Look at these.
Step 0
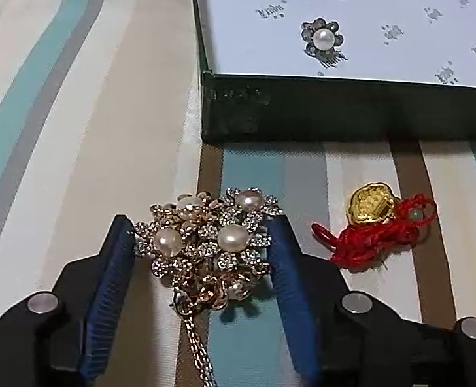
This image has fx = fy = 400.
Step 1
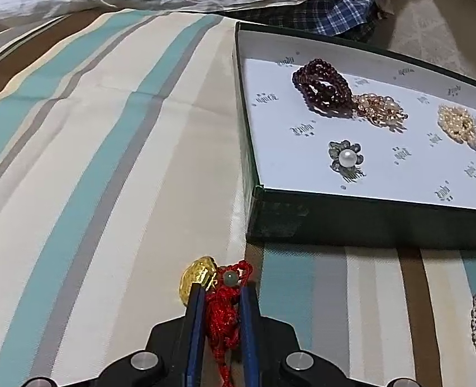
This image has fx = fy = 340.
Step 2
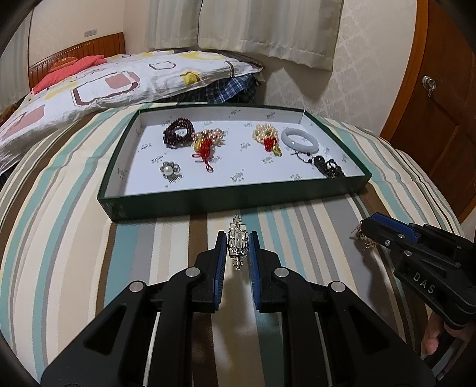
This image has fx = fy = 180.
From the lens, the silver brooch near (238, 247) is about 12.4 cm away.
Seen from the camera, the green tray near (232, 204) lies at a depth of 17.5 cm.
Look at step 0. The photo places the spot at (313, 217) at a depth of 14.5 cm.
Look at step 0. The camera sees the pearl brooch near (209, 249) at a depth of 12.7 cm.
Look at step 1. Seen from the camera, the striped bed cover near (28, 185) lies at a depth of 16.3 cm.
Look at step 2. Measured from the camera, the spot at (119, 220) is 15.3 cm away.
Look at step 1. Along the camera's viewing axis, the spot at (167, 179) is 18.0 cm out.
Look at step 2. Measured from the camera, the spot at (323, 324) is 5.5 cm away.
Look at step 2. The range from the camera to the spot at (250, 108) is 31.7 cm.
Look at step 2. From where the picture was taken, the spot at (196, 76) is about 62.5 cm away.
